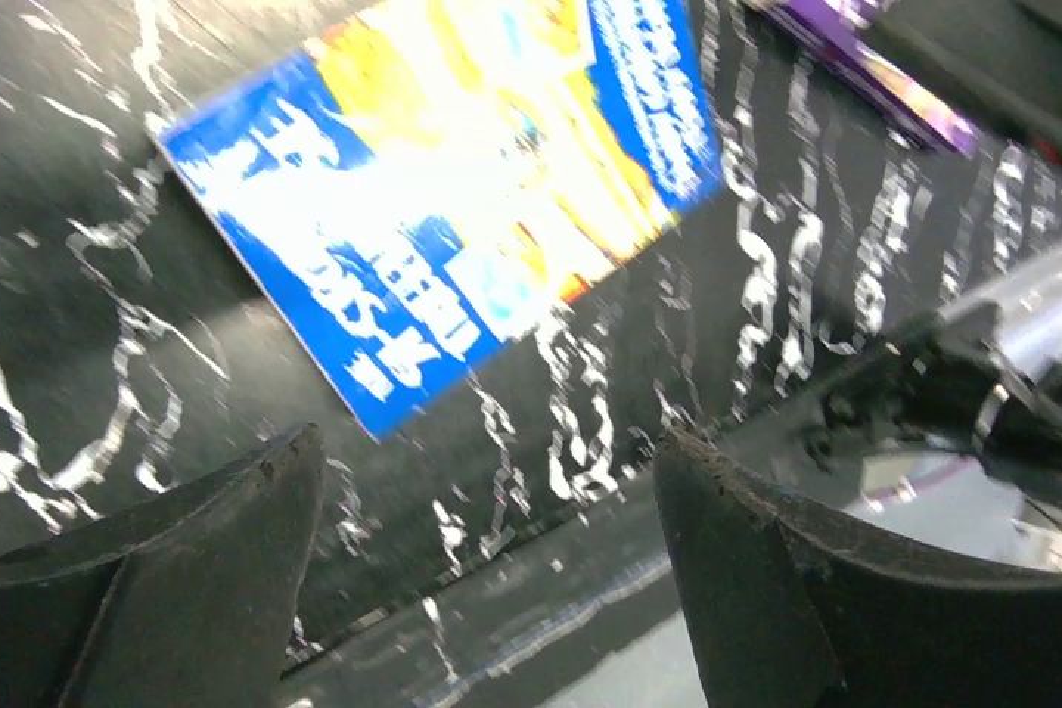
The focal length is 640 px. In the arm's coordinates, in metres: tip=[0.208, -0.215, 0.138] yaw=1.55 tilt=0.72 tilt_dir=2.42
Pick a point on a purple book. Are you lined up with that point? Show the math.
Purple book: pixel (879, 84)
Going straight down, the gripper lands at: (356, 329)
Error right in the image ≈ 0.292 m
Error up in the image ≈ 0.093 m
Image right, in the arm's axes = (cos(yaw), sin(yaw)) = (cos(1.55), sin(1.55)) = (0.021, 1.000)
Image up, in the arm's axes = (-sin(yaw), cos(yaw)) = (-1.000, 0.021)
Move = error right × image right + error up × image up = 0.292 × (0.021, 1.000) + 0.093 × (-1.000, 0.021) = (-0.087, 0.294) m
New position = tip + move = (0.208, -0.215) + (-0.087, 0.294) = (0.121, 0.079) m
Distance to move = √((-0.087)² + 0.294²) = 0.307 m
Lined up (within 0.02 m)? 0.307 ≥ 0.02, so no
